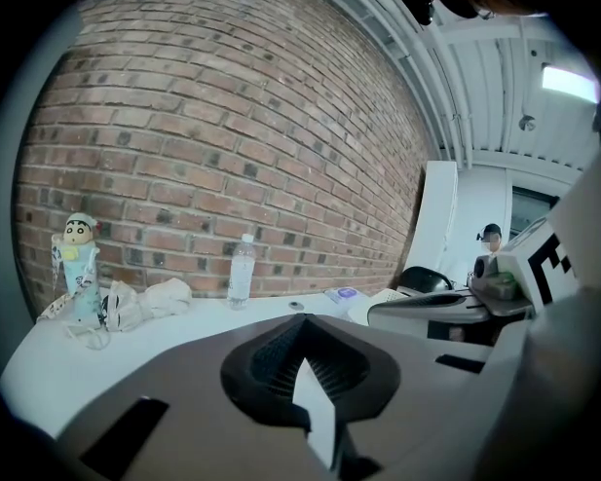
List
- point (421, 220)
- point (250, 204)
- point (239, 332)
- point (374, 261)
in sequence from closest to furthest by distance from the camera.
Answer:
point (239, 332) → point (250, 204) → point (374, 261) → point (421, 220)

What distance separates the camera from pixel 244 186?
38.8 centimetres

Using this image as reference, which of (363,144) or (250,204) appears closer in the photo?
(250,204)

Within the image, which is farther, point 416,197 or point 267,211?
point 416,197

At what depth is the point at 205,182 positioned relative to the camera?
1.088 feet

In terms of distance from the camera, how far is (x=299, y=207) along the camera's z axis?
50.1cm

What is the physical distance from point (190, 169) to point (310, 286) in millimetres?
591

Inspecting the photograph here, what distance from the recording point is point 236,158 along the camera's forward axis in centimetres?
35.6

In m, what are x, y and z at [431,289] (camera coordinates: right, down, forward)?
(0.980, 0.366, 0.855)

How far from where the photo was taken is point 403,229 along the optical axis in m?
1.05

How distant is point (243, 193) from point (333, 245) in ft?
1.39

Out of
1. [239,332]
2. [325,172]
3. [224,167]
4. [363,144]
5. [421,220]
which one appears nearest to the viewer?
[239,332]

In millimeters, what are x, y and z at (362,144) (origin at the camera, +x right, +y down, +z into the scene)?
(291, -453, 592)

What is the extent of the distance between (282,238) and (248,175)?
224mm

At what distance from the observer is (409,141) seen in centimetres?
85.0

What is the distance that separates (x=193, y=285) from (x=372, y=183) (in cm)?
87.2

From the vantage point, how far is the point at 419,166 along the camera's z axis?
3.339ft

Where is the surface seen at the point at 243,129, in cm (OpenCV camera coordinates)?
(-16.1, -31.3, 34.1)

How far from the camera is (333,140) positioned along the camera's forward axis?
1.657 feet

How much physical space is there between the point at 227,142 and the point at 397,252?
1.30 metres

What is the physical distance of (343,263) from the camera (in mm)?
706

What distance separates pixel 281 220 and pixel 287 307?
0.987 feet

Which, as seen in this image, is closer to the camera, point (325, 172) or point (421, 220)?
point (325, 172)
